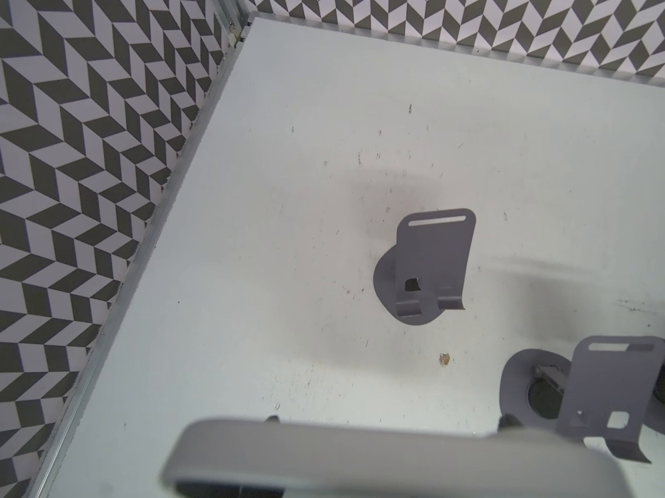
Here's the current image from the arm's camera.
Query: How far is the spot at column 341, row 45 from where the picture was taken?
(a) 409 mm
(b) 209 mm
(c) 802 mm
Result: a
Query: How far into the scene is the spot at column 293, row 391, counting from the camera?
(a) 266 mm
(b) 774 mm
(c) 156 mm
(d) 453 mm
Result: a
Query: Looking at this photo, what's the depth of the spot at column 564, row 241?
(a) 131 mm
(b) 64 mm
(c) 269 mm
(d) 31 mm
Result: c
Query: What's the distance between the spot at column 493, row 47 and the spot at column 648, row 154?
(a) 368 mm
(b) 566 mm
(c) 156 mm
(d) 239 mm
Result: d
